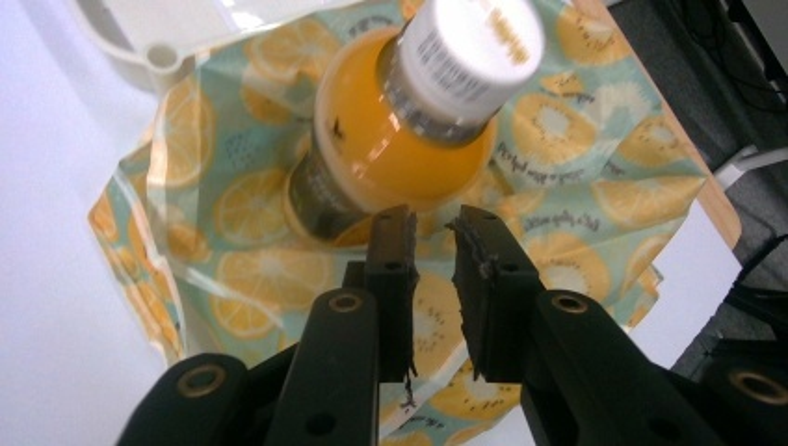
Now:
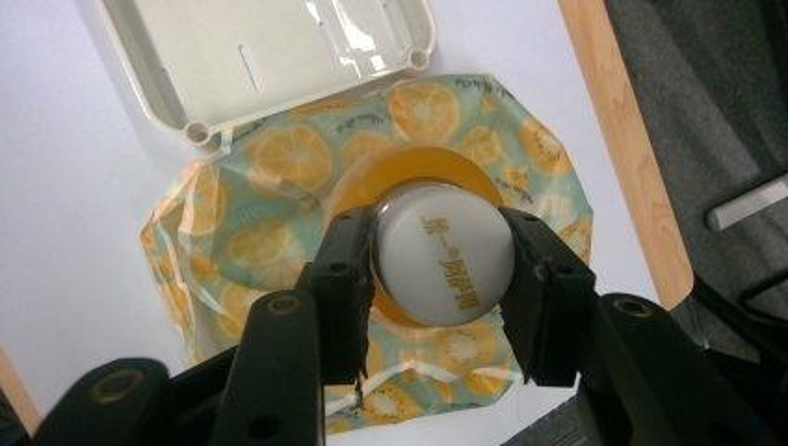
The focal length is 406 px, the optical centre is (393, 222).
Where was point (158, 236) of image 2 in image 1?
[118, 199]
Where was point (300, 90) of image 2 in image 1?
hidden
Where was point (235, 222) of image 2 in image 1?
[227, 164]
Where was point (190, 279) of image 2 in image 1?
[170, 259]
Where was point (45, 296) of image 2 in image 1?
out of view
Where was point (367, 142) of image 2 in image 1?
hidden
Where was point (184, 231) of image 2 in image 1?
[156, 182]
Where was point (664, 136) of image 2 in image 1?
hidden
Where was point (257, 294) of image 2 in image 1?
[272, 257]
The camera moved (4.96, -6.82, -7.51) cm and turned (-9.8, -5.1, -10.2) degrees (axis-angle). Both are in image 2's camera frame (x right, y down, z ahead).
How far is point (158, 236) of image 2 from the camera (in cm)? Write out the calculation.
Match in image 1: (118, 199)
Lens distortion: small
Corrected for the turn = (118, 199) rotated by (9.8, 5.1, 10.2) degrees = (174, 87)
Shift in y = 87 − 236 = -149 px
Pixels from centre = 87 − 222 = -135 px
Depth = (focal length × move down − pixels from centre × move ahead) / shift = (406 × (-6.82) − (-135) × (-7.51)) / (-149) = (-2768.92 − 1013.85) / (-149) = -3782.77 / (-149) = 25.4 cm
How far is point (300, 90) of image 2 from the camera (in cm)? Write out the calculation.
Match in image 1: hidden, so can't triangulate
Depth by eye ≈ 30.4 cm
